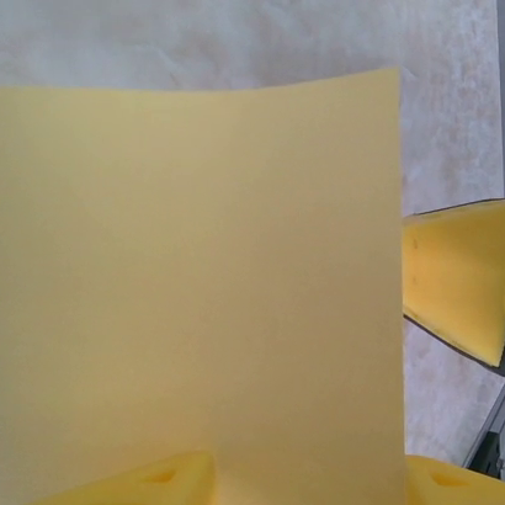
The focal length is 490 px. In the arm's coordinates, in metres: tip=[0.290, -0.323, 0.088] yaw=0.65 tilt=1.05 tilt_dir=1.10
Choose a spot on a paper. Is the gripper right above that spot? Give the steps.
Paper: at (113, 351)
Where the gripper would land: (248, 460)
Gap right in the image ≈ -0.010 m
Gap up in the image ≈ 0.021 m
Image right, in the arm's axes = (cos(yaw), sin(yaw)) = (cos(0.65), sin(0.65)) = (0.796, 0.605)
Image up, in the arm's axes = (-sin(yaw), cos(yaw)) = (-0.605, 0.796)
Move = gap right * image right + gap up * image up = -0.010 * (0.796, 0.605) + 0.021 * (-0.605, 0.796) = (-0.021, 0.011) m
Target = tip + move = (0.290, -0.323) + (-0.021, 0.011) = (0.269, -0.312) m
Length of the move = sqrt((-0.021)^2 + 0.011^2) = 0.024 m
Lined up (within 0.02 m)? 0.024 >= 0.02, so no
